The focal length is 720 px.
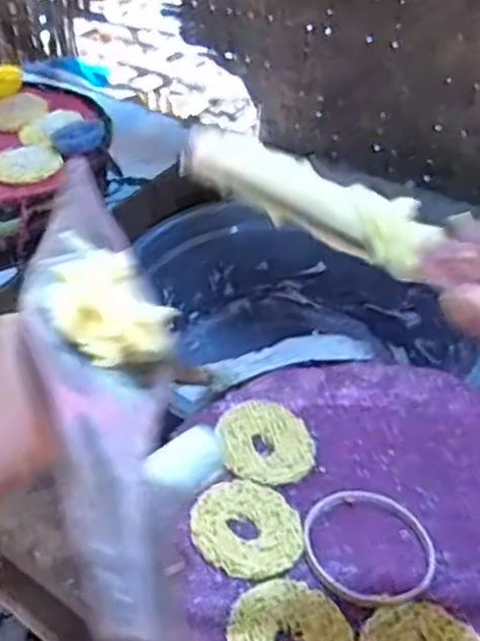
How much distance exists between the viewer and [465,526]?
22.71 inches

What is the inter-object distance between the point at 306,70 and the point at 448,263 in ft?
3.009

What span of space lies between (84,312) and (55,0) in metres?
1.244

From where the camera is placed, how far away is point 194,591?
512mm

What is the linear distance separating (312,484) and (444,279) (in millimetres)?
328

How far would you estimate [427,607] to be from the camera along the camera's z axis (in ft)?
1.687

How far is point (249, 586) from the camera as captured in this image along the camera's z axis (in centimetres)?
51.2

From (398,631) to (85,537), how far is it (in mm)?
334

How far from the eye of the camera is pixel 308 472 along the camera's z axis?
59.4 cm

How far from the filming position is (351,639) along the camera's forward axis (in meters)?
0.494

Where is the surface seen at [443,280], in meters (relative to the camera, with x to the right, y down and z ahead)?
(0.077, -0.016, 0.295)

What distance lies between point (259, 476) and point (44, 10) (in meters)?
1.140

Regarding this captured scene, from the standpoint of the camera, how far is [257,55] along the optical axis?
1169 millimetres

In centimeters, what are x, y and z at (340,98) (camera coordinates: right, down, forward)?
(14.9, -34.7, 113.0)

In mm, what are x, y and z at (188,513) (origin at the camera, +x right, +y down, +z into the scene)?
(-43, 144, 548)

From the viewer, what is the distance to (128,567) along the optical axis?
23.4cm

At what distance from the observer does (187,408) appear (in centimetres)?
68.1
